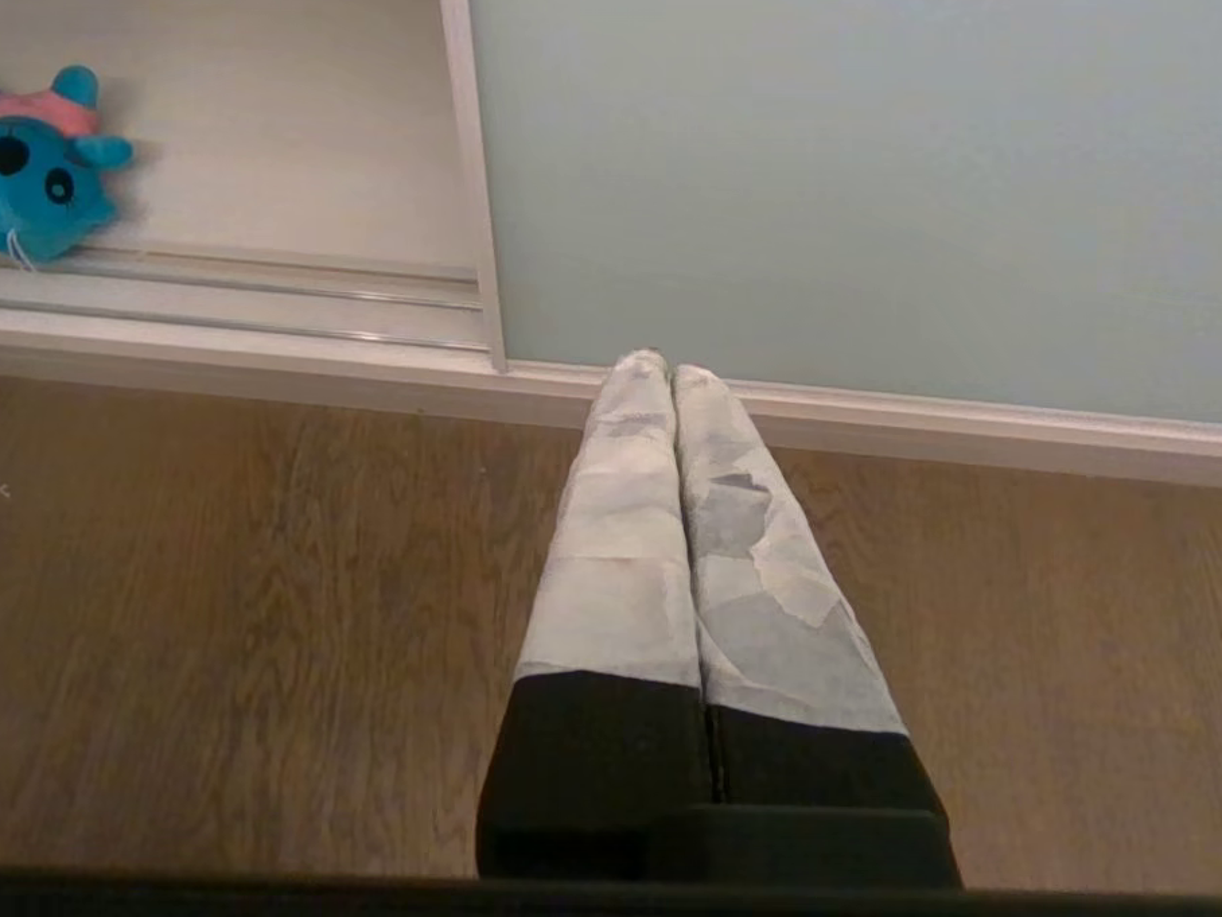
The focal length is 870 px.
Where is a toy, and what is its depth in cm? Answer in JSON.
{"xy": [20, 194], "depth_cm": 67.2}
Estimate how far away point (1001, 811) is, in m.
0.64
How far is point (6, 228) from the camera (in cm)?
67.7
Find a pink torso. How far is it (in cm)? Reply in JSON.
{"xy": [45, 104], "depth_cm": 72.1}
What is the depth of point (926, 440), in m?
0.73
